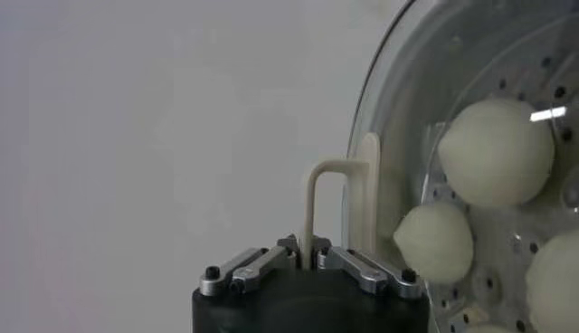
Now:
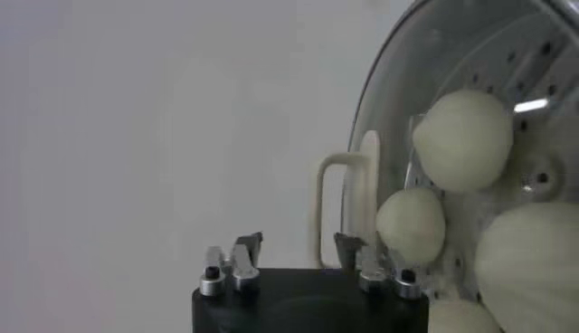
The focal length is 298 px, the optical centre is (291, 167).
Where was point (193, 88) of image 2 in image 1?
[189, 105]
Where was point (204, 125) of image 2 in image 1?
[203, 144]
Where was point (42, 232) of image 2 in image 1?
[36, 267]
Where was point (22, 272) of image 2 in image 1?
[15, 312]
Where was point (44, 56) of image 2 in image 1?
[32, 80]
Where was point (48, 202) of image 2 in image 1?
[41, 234]
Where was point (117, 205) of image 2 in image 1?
[115, 234]
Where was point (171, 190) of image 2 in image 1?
[172, 215]
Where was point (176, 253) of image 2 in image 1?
[180, 282]
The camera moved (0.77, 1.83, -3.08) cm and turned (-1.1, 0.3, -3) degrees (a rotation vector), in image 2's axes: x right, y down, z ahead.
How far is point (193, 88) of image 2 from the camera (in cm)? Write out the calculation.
In image 1: (189, 105)
Lens distortion: small
Without the rotation = (189, 105) rotated by (1.1, -0.3, 3) degrees = (190, 94)
Disparity in y = 94 - 88 = 6 px, too small to triangulate
Depth ~ 52.2 cm
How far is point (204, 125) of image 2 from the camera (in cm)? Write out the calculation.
In image 1: (203, 144)
Lens distortion: small
Without the rotation = (203, 144) rotated by (1.1, -0.3, 3) degrees = (203, 134)
Disparity in y = 134 - 125 = 9 px, too small to triangulate
Depth ~ 52.3 cm
